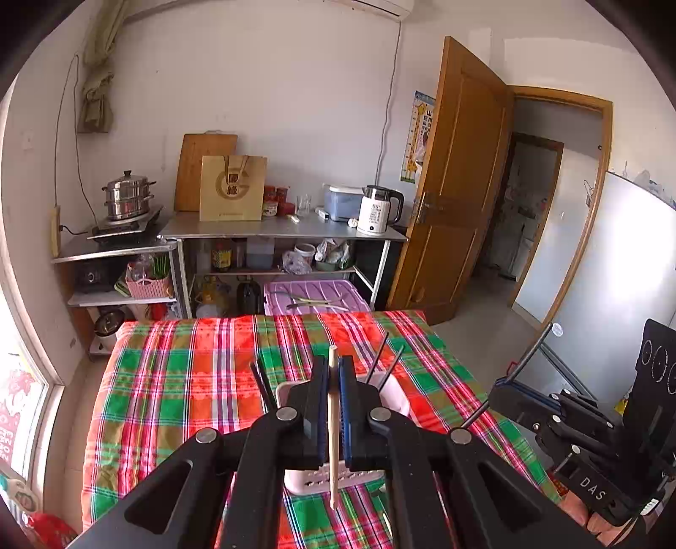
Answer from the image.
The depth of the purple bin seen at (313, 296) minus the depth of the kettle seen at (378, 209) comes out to 0.245 m.
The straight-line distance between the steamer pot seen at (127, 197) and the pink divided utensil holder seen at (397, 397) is 1.295 m.
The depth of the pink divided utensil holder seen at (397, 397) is 0.301 m.
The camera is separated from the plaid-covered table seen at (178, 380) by 0.389 m.
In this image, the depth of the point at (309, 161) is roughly 1.367 m.
